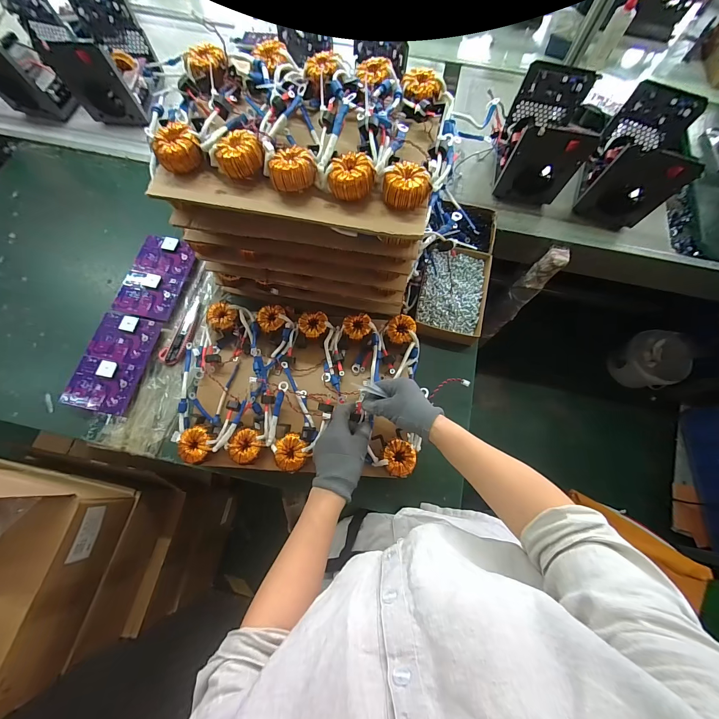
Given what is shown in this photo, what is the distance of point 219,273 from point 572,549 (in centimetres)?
69.5

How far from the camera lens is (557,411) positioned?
4.519 feet

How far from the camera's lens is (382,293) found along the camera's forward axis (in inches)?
23.35

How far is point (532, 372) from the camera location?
1366mm

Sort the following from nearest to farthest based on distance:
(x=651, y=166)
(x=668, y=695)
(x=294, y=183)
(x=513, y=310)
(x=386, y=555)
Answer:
(x=668, y=695) < (x=386, y=555) < (x=294, y=183) < (x=651, y=166) < (x=513, y=310)

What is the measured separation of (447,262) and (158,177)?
21.37 inches

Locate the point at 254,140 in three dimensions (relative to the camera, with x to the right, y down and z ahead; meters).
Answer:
(-0.140, -0.294, 0.424)

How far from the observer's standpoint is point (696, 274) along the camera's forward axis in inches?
30.22

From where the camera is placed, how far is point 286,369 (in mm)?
583

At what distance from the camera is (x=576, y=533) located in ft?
1.075

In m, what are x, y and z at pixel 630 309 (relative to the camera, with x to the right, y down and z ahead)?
(1.051, -0.194, 1.223)

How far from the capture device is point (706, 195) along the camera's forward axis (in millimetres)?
793

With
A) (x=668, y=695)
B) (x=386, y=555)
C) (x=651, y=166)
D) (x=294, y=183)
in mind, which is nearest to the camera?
(x=668, y=695)

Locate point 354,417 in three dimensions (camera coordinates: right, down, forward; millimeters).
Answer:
(-9, 96, 521)

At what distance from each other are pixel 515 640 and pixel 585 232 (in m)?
0.874

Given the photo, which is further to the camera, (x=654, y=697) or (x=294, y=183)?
(x=294, y=183)

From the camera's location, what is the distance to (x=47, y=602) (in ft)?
1.686

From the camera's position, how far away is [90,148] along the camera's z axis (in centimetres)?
85.1

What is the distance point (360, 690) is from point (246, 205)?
0.522m

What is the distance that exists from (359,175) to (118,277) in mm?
646

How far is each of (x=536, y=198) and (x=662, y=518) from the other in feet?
4.414

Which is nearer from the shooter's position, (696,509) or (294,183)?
(294,183)

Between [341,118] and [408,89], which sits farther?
[408,89]
